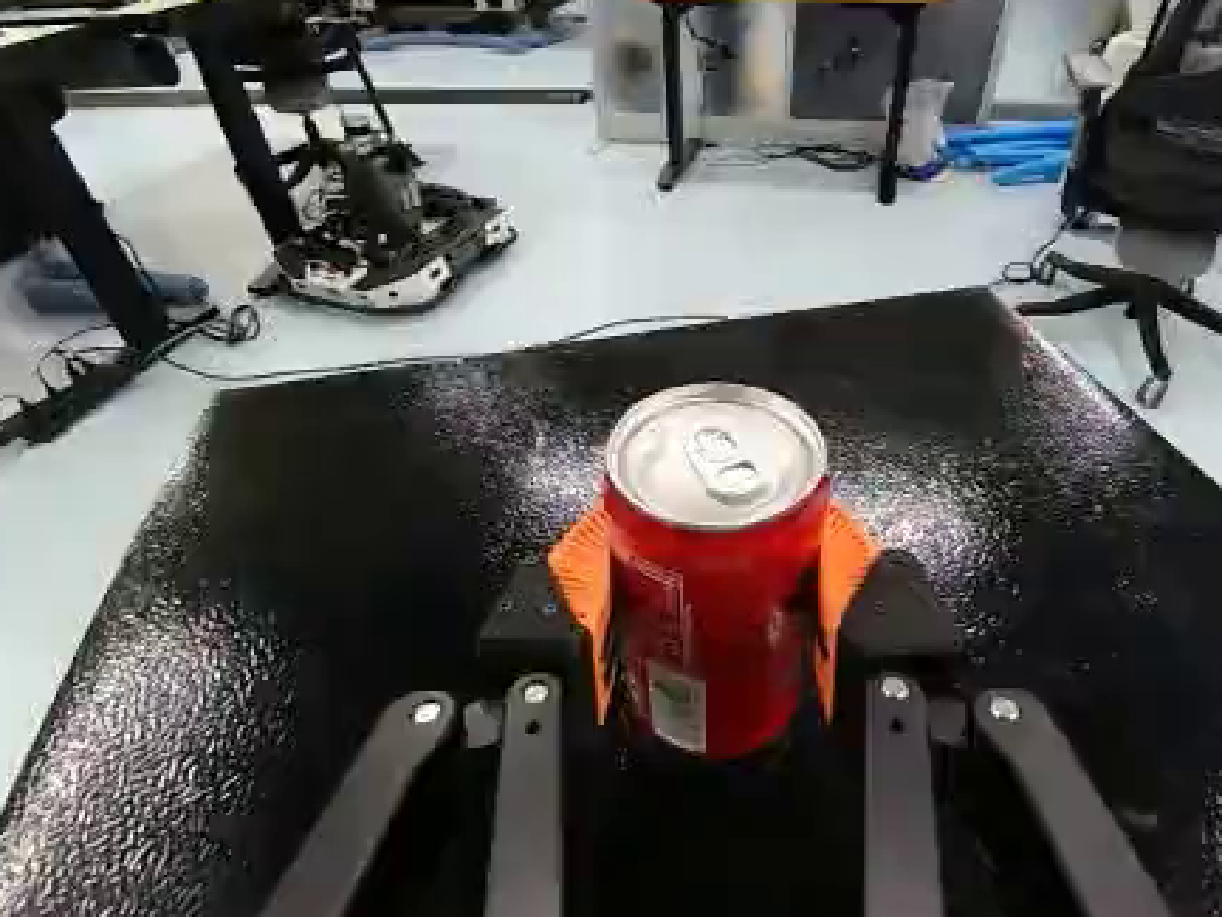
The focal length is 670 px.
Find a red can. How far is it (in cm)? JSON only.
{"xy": [715, 585], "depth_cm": 15.8}
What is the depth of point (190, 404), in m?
1.645
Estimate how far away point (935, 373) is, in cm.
36.9
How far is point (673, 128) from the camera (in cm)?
266.1
